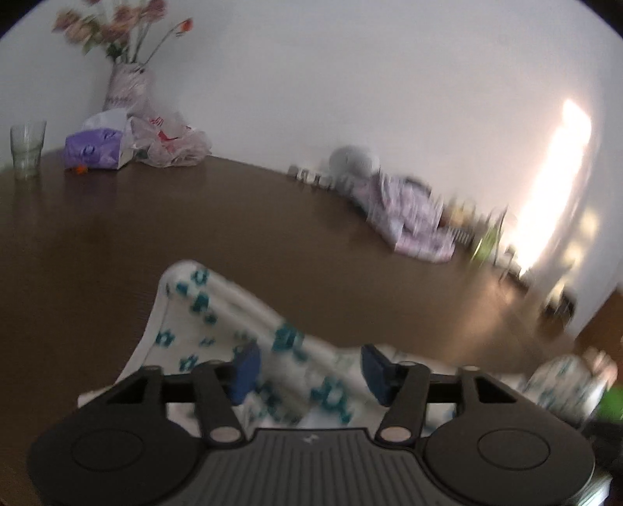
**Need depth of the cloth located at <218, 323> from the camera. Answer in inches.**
7.4 in

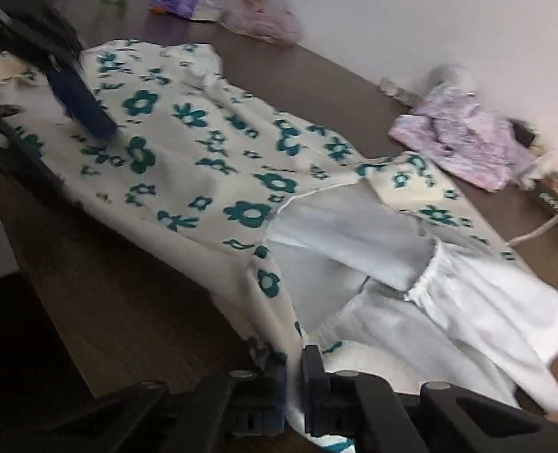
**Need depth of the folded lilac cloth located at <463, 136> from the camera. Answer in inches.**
22.5 in

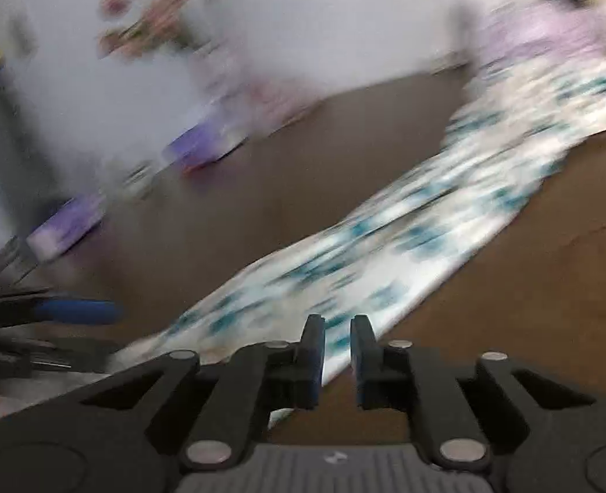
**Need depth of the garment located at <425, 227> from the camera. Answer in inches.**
10.9 in

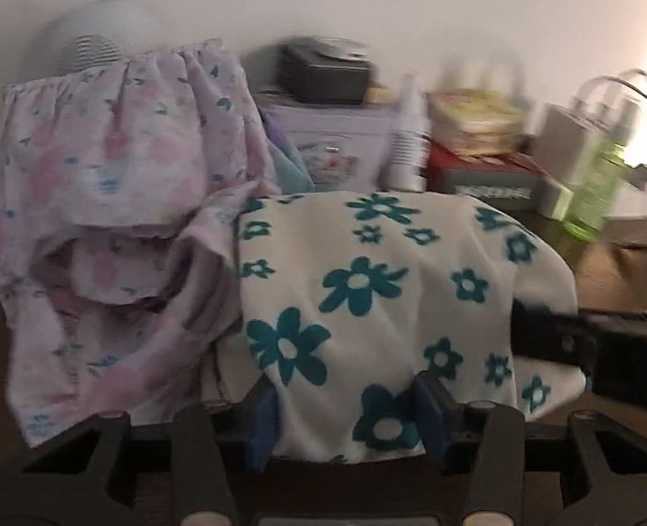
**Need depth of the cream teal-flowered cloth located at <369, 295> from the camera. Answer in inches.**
6.2 in

